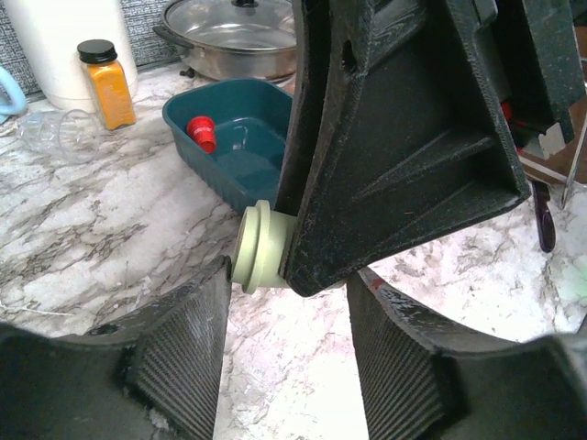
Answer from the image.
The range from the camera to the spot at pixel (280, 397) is 11.3 in.
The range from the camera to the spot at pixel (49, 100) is 20.2 in.
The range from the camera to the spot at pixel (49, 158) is 17.6 in.
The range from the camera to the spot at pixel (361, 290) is 4.6 in.
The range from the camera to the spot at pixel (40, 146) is 17.5 in.
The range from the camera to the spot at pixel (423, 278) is 15.0 in.
